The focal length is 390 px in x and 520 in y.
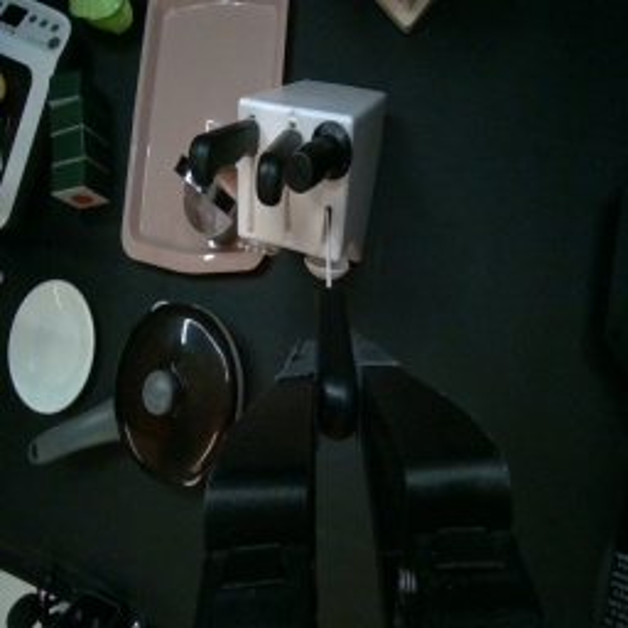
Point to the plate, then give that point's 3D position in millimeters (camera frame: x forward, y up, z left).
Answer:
(209, 111), at (390, 153, 108)

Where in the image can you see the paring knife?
(329,295)

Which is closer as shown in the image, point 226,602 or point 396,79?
point 226,602

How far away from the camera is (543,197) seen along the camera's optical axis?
12.49 inches

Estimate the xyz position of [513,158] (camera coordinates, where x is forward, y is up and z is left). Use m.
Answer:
(0.325, 0.098, -0.168)

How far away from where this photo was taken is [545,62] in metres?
0.327

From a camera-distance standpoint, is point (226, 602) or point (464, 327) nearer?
point (226, 602)

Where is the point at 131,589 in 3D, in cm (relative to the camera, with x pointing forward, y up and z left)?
(36.2, -19.8, 17.6)

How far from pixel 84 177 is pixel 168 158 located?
0.079m

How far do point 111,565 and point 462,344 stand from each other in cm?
36.2

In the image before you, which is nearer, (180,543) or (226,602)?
(226,602)

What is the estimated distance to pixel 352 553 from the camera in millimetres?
323

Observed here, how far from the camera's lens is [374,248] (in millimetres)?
344

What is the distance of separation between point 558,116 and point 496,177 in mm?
62

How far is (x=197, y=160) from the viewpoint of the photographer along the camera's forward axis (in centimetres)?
19.5

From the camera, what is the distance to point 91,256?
0.406 meters

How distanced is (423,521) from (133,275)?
38.9 cm

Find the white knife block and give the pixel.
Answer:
(307, 153)

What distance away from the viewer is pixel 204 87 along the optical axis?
0.394 meters

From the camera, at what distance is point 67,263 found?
41.1 cm
